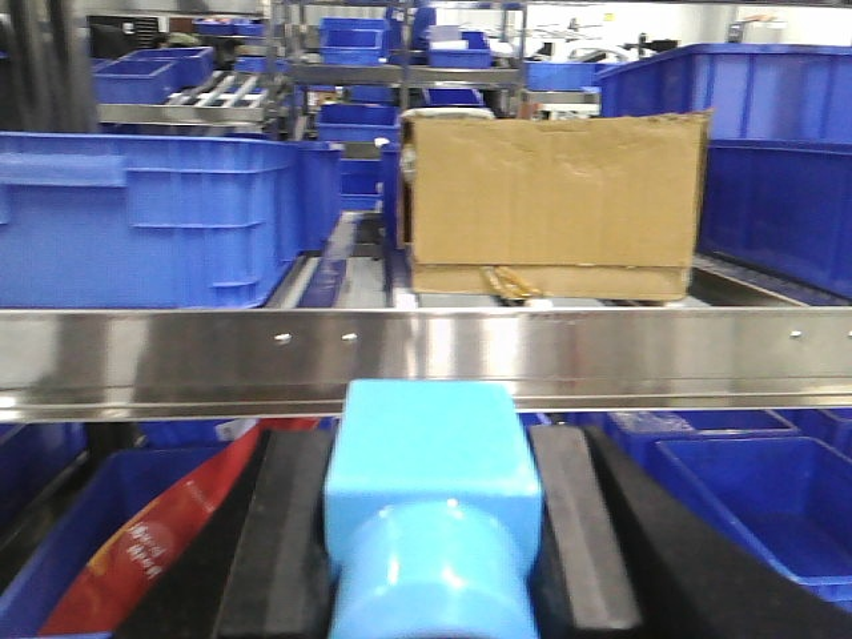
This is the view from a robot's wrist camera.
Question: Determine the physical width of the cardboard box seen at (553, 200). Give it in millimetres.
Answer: My estimate is 187 mm.

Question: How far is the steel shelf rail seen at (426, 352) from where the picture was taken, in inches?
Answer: Estimated at 23.8 in.

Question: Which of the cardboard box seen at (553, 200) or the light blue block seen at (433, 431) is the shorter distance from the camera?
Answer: The light blue block is in front.

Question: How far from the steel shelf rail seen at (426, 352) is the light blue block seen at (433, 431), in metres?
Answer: 0.507 m

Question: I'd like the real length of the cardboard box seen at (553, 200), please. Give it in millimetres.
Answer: It measures roughly 344 mm.

